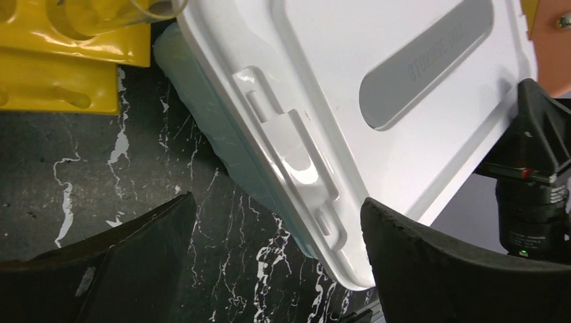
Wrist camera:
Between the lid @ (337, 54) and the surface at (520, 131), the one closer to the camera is the lid @ (337, 54).
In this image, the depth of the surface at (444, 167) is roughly 8.6in.
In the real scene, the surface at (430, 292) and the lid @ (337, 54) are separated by 4.8in, point to point.
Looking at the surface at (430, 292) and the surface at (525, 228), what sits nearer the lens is the surface at (430, 292).
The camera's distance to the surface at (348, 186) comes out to 6.4in.
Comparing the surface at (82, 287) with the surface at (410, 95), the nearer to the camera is the surface at (82, 287).
